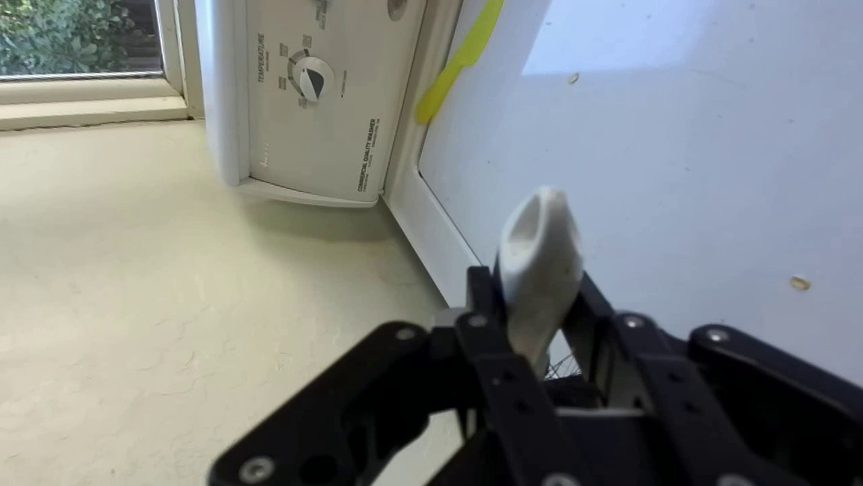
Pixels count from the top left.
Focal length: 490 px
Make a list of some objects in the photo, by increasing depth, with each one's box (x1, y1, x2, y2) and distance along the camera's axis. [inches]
white washing machine: [198, 0, 863, 385]; 10.2 in
yellow plastic knife: [416, 0, 504, 124]; 15.9 in
window: [0, 0, 202, 130]; 80.7 in
green bush: [0, 0, 142, 75]; 81.7 in

